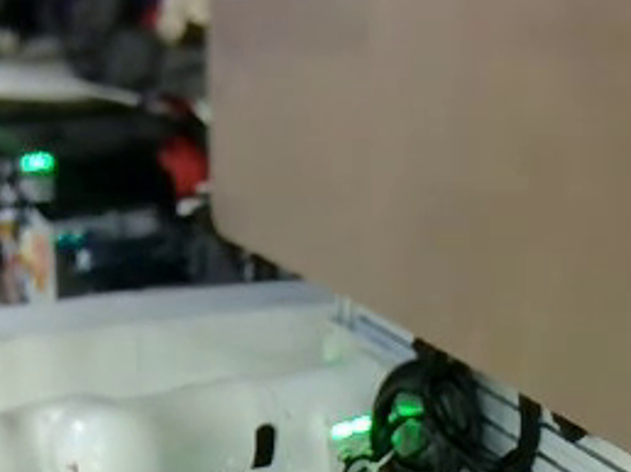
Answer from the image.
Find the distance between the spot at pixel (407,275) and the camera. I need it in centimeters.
69 centimeters.
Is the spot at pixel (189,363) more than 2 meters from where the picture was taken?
Nope.
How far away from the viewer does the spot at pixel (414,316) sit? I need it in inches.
27 inches.
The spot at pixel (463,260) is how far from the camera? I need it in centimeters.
63 centimeters.
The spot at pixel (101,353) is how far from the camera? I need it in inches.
59 inches.
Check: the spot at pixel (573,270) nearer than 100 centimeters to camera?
Yep.
